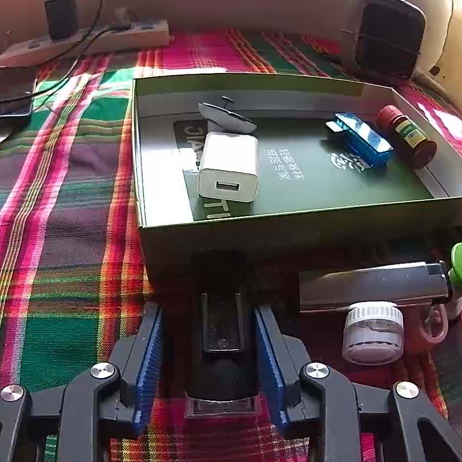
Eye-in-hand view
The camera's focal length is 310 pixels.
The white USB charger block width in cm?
About 3.1 centimetres
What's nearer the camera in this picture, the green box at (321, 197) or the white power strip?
The green box
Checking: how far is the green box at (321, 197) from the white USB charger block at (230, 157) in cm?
About 6.3 centimetres
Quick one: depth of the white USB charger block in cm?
About 16.6 centimetres
